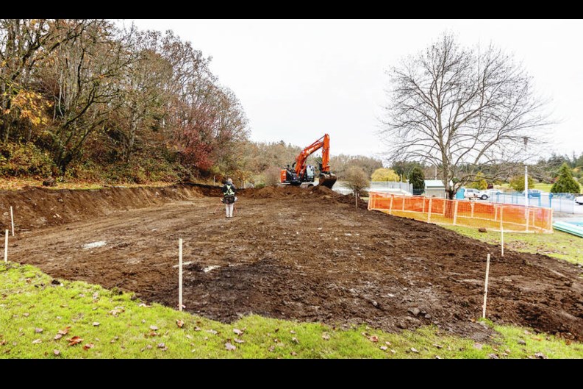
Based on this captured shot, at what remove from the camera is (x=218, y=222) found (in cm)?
919

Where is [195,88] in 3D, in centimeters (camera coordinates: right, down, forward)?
(-800, -878, 2104)

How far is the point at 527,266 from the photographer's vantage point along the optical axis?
5.50 metres

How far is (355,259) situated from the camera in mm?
5623

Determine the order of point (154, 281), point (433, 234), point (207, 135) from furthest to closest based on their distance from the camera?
point (207, 135), point (433, 234), point (154, 281)

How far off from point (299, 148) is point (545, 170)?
119ft

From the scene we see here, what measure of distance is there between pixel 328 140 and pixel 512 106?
9.30m

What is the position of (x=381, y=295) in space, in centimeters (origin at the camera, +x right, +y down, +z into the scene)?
(141, 158, 409)

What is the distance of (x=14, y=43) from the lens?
977 centimetres

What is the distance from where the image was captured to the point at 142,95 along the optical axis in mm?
15421

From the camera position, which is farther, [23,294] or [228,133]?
[228,133]

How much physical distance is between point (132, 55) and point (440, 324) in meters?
15.8

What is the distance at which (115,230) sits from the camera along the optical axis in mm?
7829

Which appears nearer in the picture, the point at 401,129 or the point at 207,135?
the point at 401,129

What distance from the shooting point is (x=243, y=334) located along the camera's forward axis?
2.90 metres

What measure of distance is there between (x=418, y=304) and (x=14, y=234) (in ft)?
33.7

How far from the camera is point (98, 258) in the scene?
5.27 m

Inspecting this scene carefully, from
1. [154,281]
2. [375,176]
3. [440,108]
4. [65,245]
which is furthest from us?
[375,176]

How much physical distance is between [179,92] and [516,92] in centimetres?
2100

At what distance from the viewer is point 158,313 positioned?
323cm

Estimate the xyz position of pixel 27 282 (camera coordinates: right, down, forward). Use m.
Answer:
(-4.14, 1.37, 4.02)

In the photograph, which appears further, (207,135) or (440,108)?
(207,135)

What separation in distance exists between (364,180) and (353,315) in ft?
69.6
